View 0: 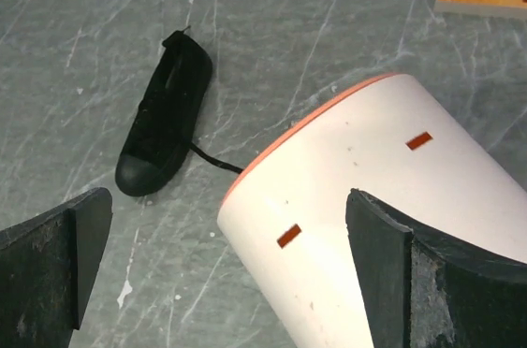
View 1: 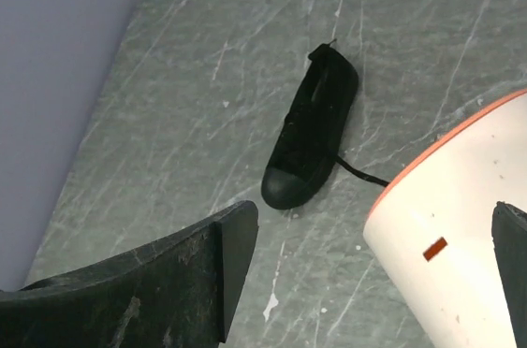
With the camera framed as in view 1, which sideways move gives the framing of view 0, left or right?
Right

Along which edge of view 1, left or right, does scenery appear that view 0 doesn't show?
Left

